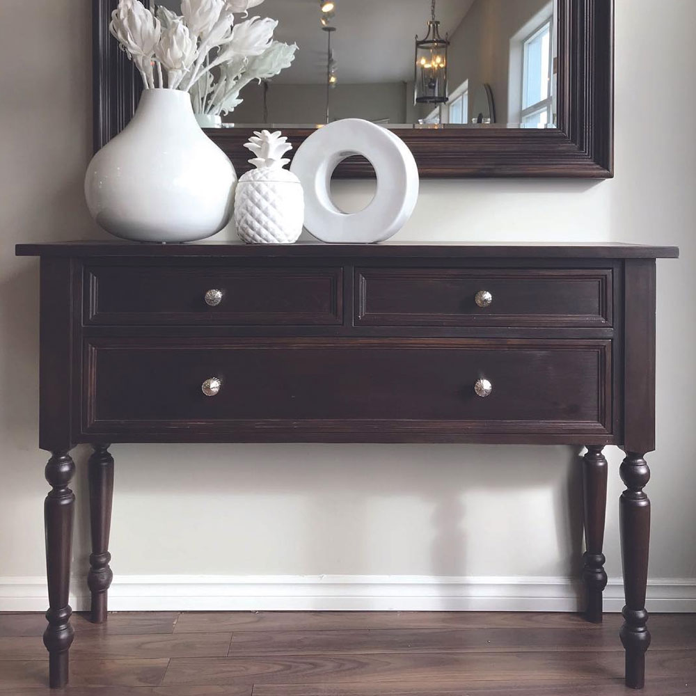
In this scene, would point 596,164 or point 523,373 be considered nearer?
point 523,373

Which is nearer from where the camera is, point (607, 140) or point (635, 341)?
point (635, 341)

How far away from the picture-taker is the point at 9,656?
171 cm

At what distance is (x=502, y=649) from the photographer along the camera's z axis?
1.75 m

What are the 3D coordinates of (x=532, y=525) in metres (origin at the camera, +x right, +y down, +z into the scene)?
(0.45, 0.44, 1.96)

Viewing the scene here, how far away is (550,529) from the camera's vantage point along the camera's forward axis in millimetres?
1958

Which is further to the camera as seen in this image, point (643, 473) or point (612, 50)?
point (612, 50)

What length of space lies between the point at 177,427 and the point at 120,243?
39 cm

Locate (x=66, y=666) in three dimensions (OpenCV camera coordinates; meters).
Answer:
(-0.56, 0.63, 1.59)

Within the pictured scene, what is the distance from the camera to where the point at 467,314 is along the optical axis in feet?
4.87

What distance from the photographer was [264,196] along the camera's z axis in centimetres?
153

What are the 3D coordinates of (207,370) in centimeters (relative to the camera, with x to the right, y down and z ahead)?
(-26, 4, 149)

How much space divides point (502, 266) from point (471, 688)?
0.83m

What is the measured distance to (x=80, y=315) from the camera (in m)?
1.49

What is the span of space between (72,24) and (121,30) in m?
0.40

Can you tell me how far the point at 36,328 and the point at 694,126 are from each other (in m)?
1.64

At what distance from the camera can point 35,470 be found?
1.94 metres

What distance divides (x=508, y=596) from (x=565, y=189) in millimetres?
992

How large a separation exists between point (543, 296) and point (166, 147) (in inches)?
30.4

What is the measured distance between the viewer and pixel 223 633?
1.82 meters

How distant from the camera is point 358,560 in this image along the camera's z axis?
1.97m
